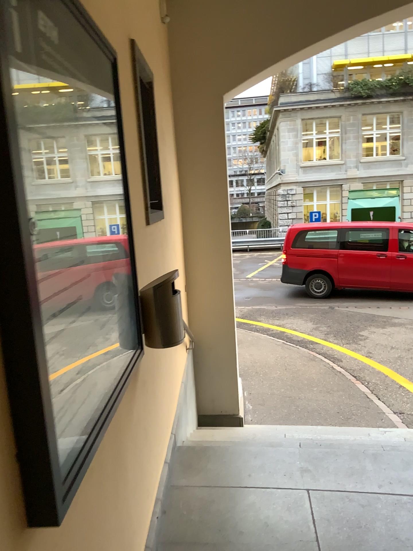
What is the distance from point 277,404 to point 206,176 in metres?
2.41

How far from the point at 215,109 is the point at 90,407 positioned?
3.56m

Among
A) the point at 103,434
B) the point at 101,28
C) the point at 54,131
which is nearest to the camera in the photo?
the point at 54,131

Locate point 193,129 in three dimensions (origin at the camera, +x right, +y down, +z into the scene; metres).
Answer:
(-0.11, -1.31, 4.27)

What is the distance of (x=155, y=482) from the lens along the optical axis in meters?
2.15

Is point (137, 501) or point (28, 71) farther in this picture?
point (137, 501)

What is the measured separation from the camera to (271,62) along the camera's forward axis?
4.08m

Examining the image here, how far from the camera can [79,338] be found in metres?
1.11

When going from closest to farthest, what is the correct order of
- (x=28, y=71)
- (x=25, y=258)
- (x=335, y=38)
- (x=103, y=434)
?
1. (x=25, y=258)
2. (x=28, y=71)
3. (x=103, y=434)
4. (x=335, y=38)

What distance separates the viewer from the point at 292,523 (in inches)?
81.0

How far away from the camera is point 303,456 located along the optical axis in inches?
100

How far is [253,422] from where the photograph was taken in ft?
14.4

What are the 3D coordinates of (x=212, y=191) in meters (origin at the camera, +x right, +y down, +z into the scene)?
(0.07, -0.74, 4.33)

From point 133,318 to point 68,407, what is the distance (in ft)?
2.70

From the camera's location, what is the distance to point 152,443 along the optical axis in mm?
2158

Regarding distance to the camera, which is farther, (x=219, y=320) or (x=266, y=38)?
(x=219, y=320)

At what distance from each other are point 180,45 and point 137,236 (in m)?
2.76

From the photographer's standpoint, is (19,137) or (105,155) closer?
(19,137)

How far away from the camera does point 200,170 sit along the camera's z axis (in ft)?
14.1

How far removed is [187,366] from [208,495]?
1399mm

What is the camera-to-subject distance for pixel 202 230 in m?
4.39

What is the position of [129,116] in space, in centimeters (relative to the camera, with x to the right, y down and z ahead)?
(-34, -68, 201)

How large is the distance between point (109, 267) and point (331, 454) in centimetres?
181
